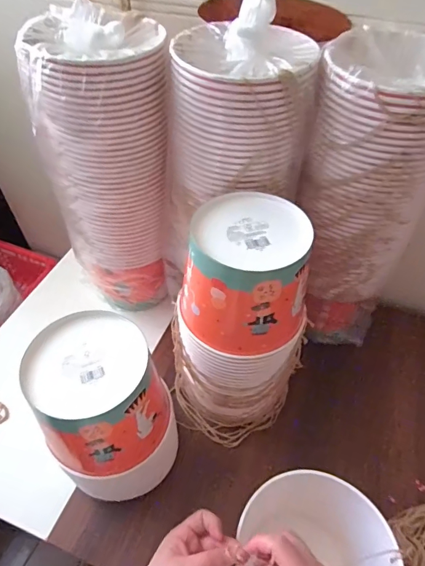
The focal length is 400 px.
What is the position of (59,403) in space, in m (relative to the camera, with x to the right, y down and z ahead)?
(-0.147, 0.117, 0.375)

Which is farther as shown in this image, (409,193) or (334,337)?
(334,337)

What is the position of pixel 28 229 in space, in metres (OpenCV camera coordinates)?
(-0.549, -0.158, 1.184)

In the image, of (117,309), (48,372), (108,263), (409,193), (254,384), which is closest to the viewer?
(48,372)

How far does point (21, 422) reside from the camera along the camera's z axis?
0.602m

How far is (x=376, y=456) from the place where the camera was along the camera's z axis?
0.589 m

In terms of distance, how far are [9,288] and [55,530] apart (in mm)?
462

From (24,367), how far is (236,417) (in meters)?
0.316

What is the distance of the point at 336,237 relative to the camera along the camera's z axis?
50.8 centimetres

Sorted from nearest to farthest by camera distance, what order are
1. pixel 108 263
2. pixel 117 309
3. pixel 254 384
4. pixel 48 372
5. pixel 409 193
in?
1. pixel 48 372
2. pixel 409 193
3. pixel 254 384
4. pixel 108 263
5. pixel 117 309

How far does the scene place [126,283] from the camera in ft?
2.242

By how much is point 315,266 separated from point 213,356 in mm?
186

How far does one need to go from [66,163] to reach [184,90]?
19.2 cm

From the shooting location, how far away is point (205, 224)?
440 millimetres

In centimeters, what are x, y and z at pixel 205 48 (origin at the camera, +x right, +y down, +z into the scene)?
(-0.8, -26.0, 45.4)

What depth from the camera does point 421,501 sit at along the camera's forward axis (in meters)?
0.527

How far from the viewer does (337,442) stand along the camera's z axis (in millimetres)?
611

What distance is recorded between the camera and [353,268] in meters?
0.539

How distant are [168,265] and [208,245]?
10.64 inches

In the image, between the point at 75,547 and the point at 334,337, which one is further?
the point at 334,337

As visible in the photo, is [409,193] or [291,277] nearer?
[291,277]

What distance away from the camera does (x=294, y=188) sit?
0.504m

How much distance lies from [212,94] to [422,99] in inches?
7.88
